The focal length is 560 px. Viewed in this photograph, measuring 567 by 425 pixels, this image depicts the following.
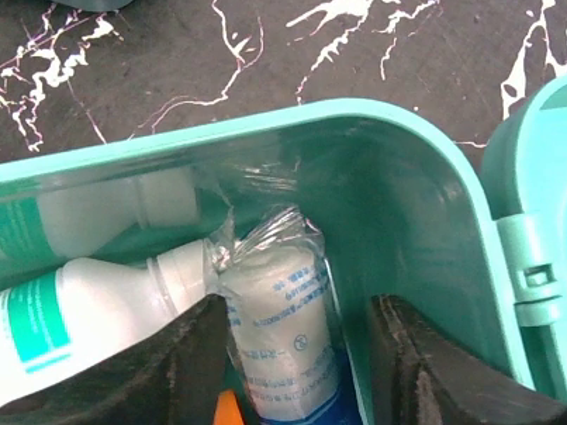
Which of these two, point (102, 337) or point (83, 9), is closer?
point (102, 337)

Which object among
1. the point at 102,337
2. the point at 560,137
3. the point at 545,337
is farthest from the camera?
the point at 102,337

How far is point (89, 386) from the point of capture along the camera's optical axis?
8.4cm

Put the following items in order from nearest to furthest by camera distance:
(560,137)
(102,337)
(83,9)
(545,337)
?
(545,337) → (560,137) → (102,337) → (83,9)

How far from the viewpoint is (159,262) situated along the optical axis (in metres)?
0.17

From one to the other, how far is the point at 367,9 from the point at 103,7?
0.340 ft

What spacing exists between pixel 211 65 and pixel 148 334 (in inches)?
4.32

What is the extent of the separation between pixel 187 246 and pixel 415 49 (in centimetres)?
13.1

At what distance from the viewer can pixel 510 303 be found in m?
0.09

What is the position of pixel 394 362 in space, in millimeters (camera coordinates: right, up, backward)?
(22, -30, -107)

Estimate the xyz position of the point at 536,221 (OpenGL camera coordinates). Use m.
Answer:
(0.042, -0.001, -0.089)

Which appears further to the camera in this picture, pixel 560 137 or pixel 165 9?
pixel 165 9

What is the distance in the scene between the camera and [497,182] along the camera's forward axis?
0.10m

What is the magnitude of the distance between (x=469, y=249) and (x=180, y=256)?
0.10 meters

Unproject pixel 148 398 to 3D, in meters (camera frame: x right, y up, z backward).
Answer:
(-0.020, -0.028, -0.084)

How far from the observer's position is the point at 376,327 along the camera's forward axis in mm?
131

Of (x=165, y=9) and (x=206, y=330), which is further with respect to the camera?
(x=165, y=9)

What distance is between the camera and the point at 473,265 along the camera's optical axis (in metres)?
0.10

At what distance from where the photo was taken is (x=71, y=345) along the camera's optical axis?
0.513 feet

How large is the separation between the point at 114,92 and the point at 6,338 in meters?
0.10

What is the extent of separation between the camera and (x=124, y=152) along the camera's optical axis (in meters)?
0.09

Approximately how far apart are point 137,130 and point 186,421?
0.14 meters

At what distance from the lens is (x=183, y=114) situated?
218 millimetres
